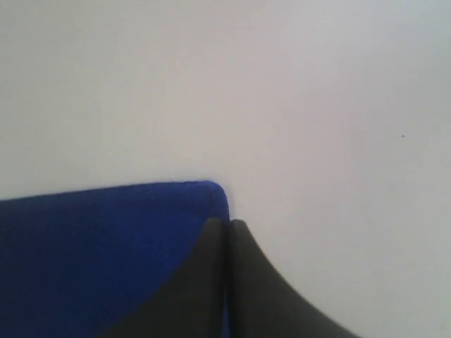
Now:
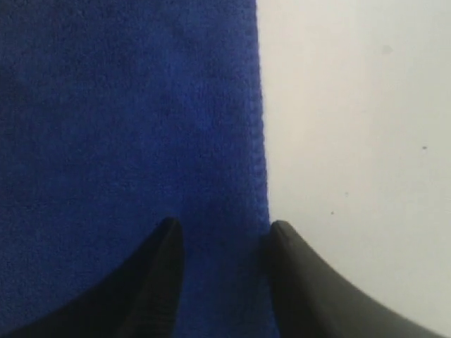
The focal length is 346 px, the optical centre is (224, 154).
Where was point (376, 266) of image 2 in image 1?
out of view
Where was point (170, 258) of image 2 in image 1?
on the gripper
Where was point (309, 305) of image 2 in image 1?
on the gripper
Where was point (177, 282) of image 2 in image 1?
on the gripper
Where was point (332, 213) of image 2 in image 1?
out of view
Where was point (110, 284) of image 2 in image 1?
on the gripper
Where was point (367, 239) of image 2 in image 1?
out of view
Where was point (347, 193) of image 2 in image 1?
out of view
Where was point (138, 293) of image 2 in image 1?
on the gripper
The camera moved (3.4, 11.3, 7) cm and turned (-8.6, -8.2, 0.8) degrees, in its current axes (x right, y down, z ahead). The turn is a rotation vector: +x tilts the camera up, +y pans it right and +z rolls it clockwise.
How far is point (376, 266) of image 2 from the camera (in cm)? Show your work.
Same point in image 1: out of view, so can't triangulate
Depth by eye ≈ 12.6 cm
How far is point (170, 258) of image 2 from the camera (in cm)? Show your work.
Same point in image 1: it moves with the camera, so can't triangulate
Depth by eye ≈ 9.7 cm
